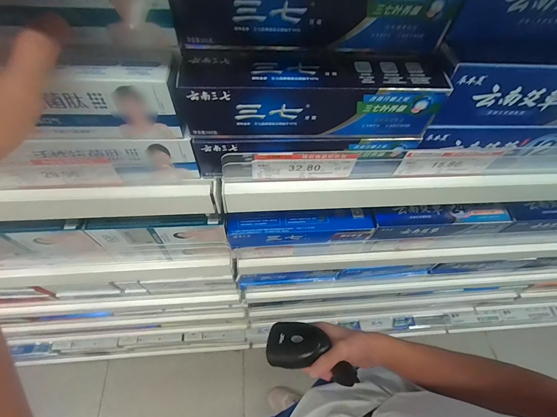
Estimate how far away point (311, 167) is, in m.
0.280
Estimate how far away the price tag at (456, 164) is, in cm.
29.4
